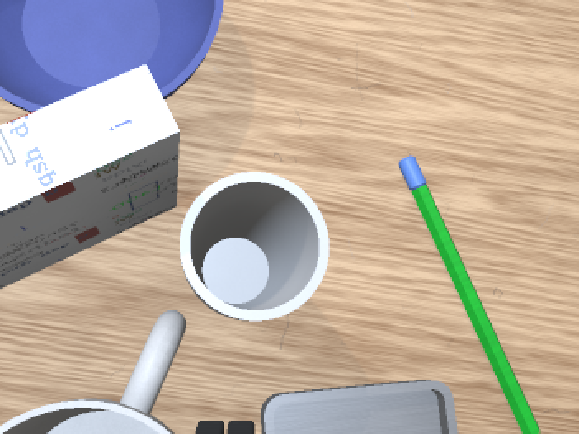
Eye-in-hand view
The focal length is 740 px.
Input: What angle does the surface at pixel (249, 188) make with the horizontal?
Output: 86 degrees
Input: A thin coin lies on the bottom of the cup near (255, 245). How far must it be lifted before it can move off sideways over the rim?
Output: 2.7 inches
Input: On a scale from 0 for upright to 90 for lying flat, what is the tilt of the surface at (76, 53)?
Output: 90 degrees
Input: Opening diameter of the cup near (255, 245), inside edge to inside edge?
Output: 1.6 inches
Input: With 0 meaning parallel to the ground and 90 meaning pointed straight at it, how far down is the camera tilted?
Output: 76 degrees
